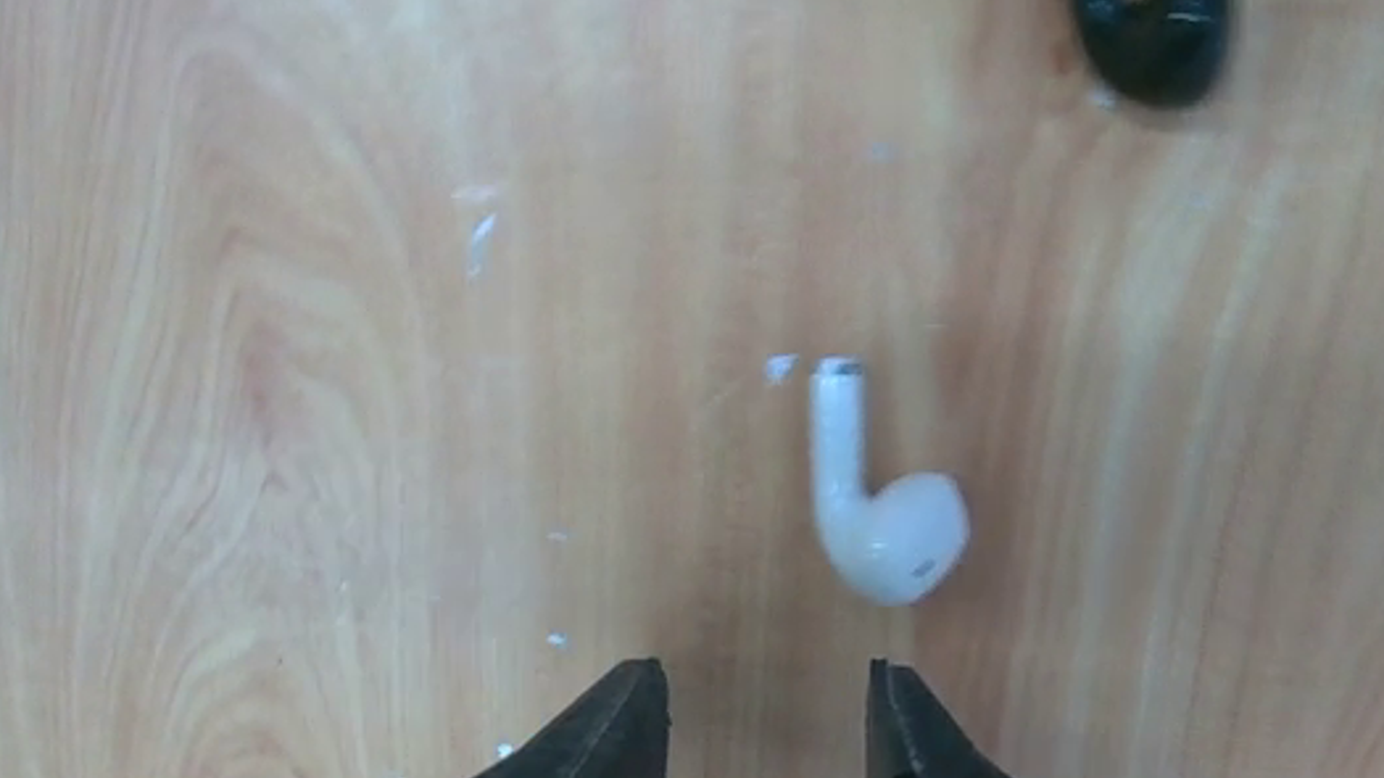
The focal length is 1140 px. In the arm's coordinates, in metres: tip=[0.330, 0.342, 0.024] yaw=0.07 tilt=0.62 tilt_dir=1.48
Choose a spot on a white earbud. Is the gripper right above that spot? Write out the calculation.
White earbud: at (889, 531)
Spot straight below the gripper: (749, 673)
Gap right in the picture ~ 0.017 m
Gap up in the picture ~ 0.021 m
Picture right, in the arm's axes = (cos(yaw), sin(yaw)) = (cos(0.07), sin(0.07)) = (0.998, 0.070)
Picture up, in the arm's axes = (-sin(yaw), cos(yaw)) = (-0.070, 0.998)
Move = gap right * picture right + gap up * picture up = 0.017 * (0.998, 0.070) + 0.021 * (-0.070, 0.998) = (0.015, 0.022) m
Goal = tip + move = (0.330, 0.342) + (0.015, 0.022) = (0.345, 0.364) m
Length of the move = sqrt(0.015**2 + 0.022**2) = 0.027 m
Lined up (within 0.02 m)? 0.027 >= 0.02, so no
